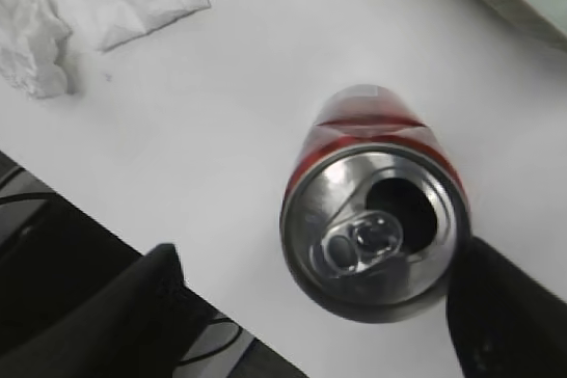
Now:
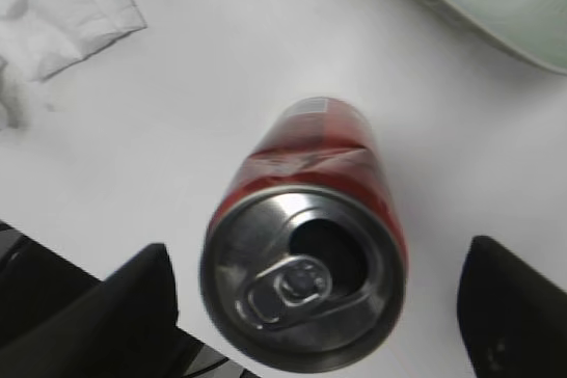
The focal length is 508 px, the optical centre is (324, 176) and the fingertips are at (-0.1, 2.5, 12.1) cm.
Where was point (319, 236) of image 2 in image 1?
[391, 196]
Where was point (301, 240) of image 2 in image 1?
[375, 198]
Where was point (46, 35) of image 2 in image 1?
[115, 8]
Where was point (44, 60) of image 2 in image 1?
[109, 32]
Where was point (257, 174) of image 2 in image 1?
[336, 136]
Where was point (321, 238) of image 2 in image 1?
[393, 198]
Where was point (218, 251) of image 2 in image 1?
[298, 204]
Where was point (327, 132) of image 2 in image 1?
[384, 110]
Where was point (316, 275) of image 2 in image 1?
[389, 230]
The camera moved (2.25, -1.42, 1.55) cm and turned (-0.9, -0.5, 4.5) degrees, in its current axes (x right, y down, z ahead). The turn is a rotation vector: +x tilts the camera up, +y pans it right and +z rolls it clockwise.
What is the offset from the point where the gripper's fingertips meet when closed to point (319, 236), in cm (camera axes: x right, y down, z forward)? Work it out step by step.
In image 1: (391, 196)
Lens distortion: small
With the camera's turn undone = (391, 196) rotated by (0.9, 0.5, -4.5) degrees = (397, 183)
Parallax in x = 397 - 319 = 78 px
Pixels from centre = 397 - 324 = 73 px
Depth = (focal length * move right - pixels from centre * move ahead) / parallax = (508 * 2.25 - 73 * 1.55) / 78 = (1143 - 113.15) / 78 = 1029.85 / 78 = 13.2 cm
Right of the camera = (x - centre x) * depth / focal length = (319 - 324) * 13.2 / 508 = -0.1 cm
Down from the camera = (y - centre y) * depth / focal length = (236 - 176) * 13.2 / 508 = 1.6 cm
Offset = (right, down, depth) - fingertips = (-0.1, 1.6, 13.2) - (-0.1, 2.5, 12.1) = (0.0, -0.9, 1.1) cm
Between the fingers? maybe
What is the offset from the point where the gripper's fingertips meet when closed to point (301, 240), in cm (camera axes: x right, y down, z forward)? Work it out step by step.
In image 1: (375, 198)
Lens distortion: small
With the camera's turn undone = (375, 198) rotated by (0.9, 0.5, -4.5) degrees = (381, 186)
Parallax in x = 381 - 301 = 80 px
Pixels from centre = 381 - 324 = 57 px
Depth = (focal length * move right - pixels from centre * move ahead) / parallax = (508 * 2.25 - 57 * 1.55) / 80 = (1143 - 88.35) / 80 = 1054.65 / 80 = 13.2 cm
Right of the camera = (x - centre x) * depth / focal length = (301 - 324) * 13.2 / 508 = -0.6 cm
Down from the camera = (y - centre y) * depth / focal length = (240 - 176) * 13.2 / 508 = 1.7 cm
Offset = (right, down, depth) - fingertips = (-0.6, 1.7, 13.2) - (-0.1, 2.5, 12.1) = (-0.5, -0.8, 1.1) cm
Between the fingers? maybe
